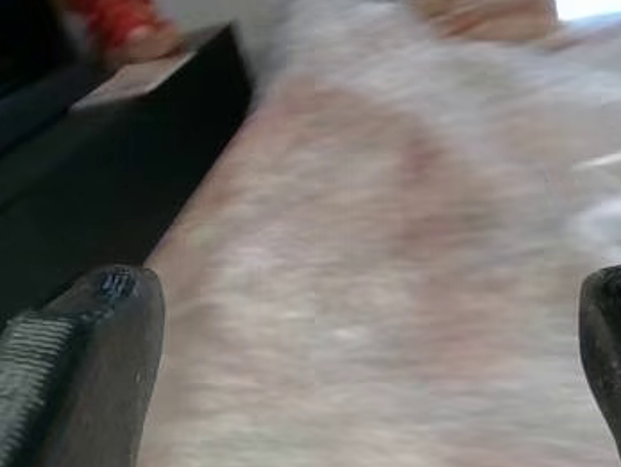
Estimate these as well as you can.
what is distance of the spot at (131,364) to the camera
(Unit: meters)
0.089
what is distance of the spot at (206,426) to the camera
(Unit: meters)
0.266
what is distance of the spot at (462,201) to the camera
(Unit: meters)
0.373
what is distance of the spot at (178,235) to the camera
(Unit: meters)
0.437
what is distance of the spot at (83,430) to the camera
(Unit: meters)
0.069
